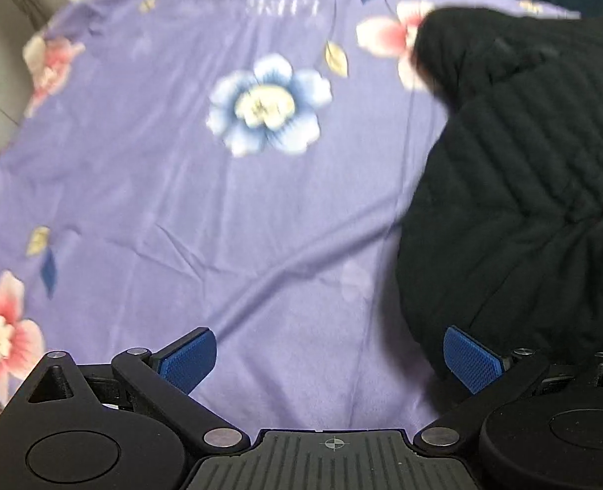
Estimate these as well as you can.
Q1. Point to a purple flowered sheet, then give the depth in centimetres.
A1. (x=198, y=212), 38.3 cm

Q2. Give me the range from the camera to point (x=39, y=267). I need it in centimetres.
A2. Around 39.8 cm.

